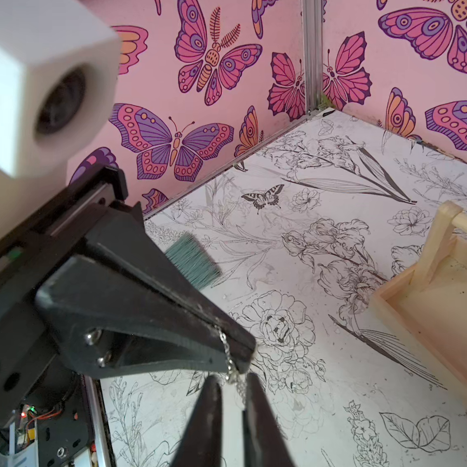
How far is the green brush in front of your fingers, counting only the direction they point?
About 38.5 cm
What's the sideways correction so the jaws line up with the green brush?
Left 8.5 cm
